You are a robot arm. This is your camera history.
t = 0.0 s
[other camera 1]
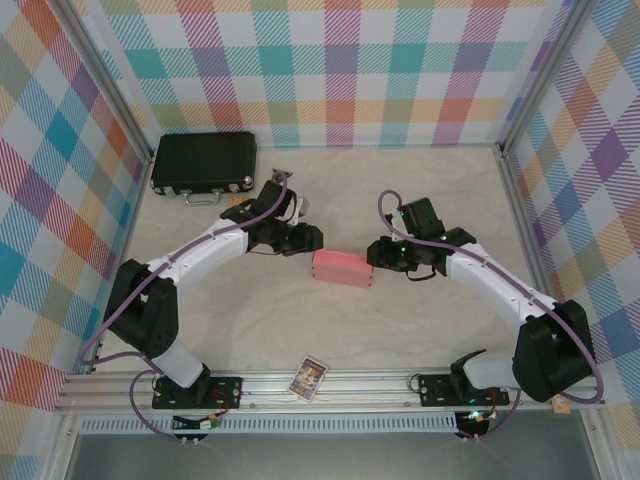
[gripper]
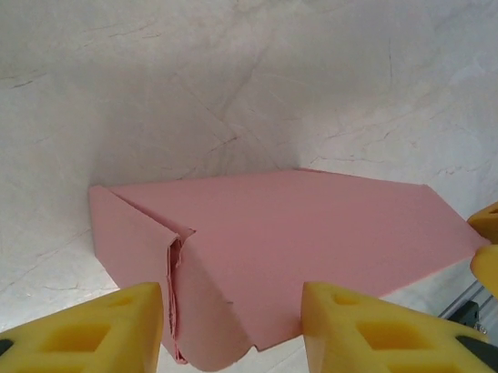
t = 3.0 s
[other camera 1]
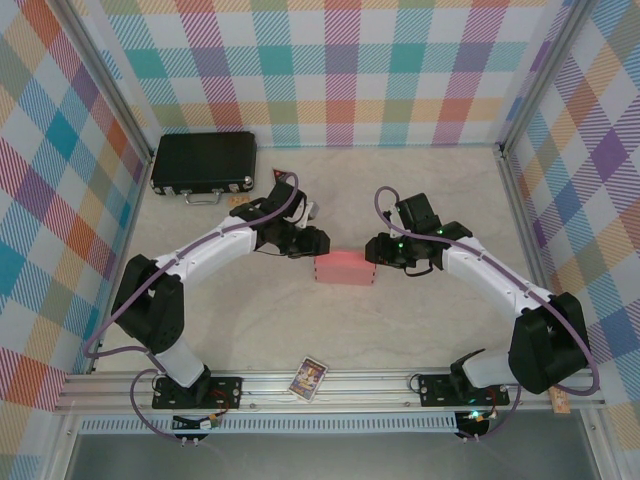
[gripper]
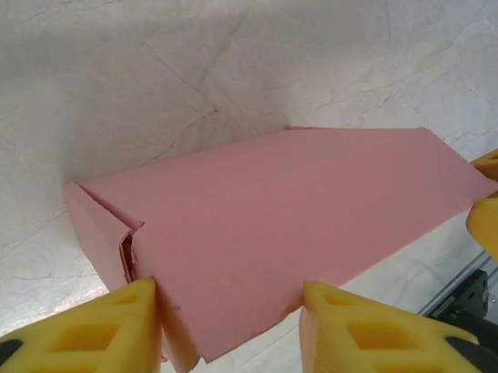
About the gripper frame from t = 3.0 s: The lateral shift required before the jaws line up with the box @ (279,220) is 1.5 centimetres to the right.
